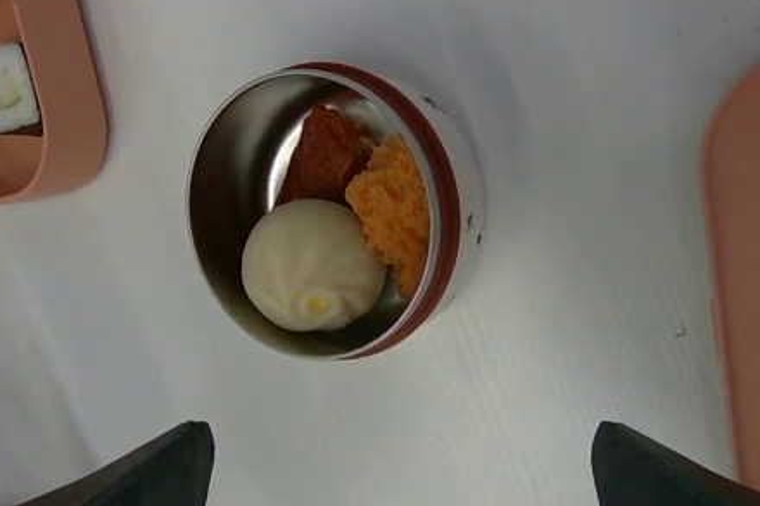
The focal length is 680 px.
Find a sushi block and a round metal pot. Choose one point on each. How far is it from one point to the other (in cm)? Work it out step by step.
Sushi block: pixel (2, 83), depth ~ 33.4 cm
Round metal pot: pixel (332, 211), depth ~ 26.5 cm
Offset in the image plane ~ 19.0 cm
Depth offset = 33.4 - 26.5 = 6.9 cm
Total distance = sqrt(offset in the image plane**2 + depth offset**2) = sqrt(19.0**2 + 6.9**2) = 20.2 cm
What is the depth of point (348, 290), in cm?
26.8
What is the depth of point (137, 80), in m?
0.34
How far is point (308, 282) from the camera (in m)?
0.26
